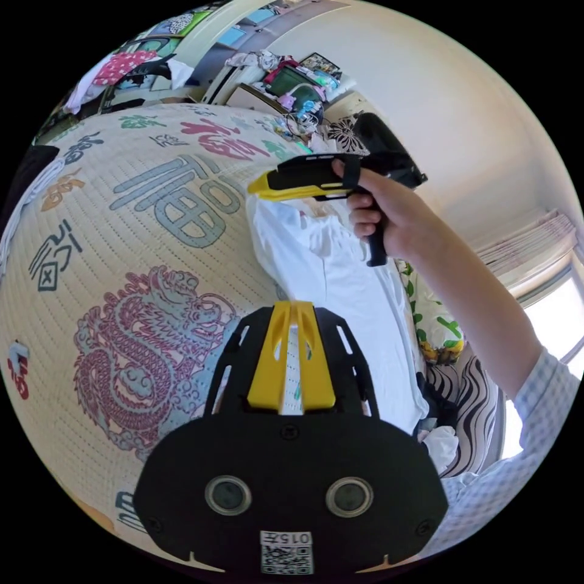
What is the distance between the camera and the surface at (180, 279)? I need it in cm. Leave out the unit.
14.2
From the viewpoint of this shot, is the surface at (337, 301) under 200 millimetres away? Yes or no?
no
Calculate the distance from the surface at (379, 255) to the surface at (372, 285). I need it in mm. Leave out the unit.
319
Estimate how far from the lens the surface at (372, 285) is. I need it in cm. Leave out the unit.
47.2
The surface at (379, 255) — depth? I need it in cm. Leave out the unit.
18.1
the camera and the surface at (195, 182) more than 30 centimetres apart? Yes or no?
no
